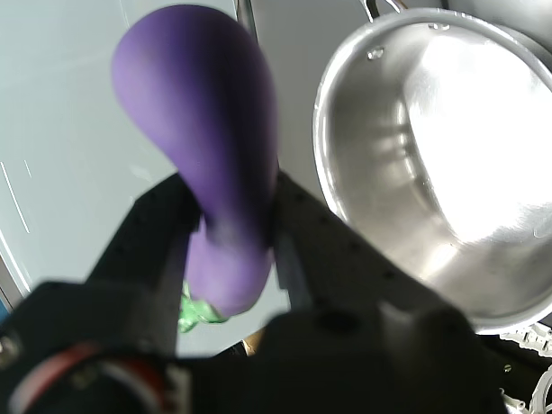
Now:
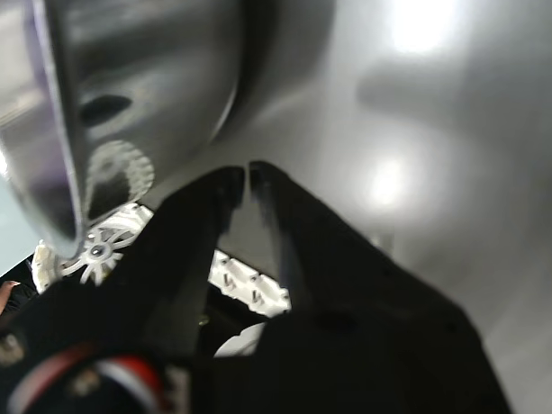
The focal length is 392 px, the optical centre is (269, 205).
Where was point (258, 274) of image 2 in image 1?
[551, 330]
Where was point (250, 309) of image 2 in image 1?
[539, 356]
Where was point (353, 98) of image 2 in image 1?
out of view
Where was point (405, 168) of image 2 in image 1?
out of view
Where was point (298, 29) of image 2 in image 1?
out of view
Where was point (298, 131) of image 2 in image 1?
out of view
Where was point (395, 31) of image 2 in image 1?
out of view
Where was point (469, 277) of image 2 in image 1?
out of view
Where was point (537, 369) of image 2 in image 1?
out of view
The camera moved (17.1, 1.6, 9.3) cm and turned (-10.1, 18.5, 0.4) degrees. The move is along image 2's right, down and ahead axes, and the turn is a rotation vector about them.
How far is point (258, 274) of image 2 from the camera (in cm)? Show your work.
In image 1: (551, 330)
Lens distortion: too large to triangulate
Depth by eye ≈ 25.3 cm
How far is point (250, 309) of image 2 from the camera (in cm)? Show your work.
In image 1: (539, 356)
Lens distortion: too large to triangulate
Depth by eye ≈ 26.3 cm
